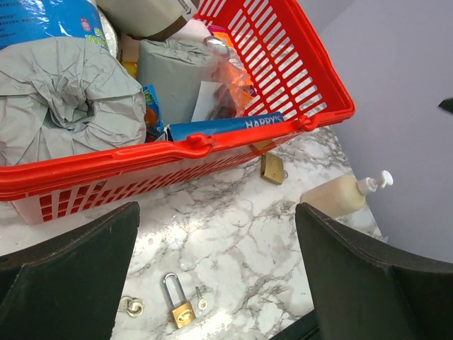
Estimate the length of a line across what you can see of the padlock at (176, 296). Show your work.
Real span ≈ 7.5 cm
Endpoints: (168, 273), (187, 324)
Apparent span = √((187 − 168)² + (324 − 273)²) = 54 px
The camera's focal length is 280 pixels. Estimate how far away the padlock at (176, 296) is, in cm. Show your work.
Distance from the camera = focal length × real span / apparent span = 280 × 7.5 / 54 = 38.9 cm
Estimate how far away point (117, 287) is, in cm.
12.0
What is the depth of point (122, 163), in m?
0.181
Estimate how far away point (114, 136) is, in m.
0.207
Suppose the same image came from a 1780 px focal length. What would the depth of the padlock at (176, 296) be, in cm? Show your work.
Distance from the camera = focal length × real span / apparent span = 1780 × 7.5 / 54 = 247.2 cm
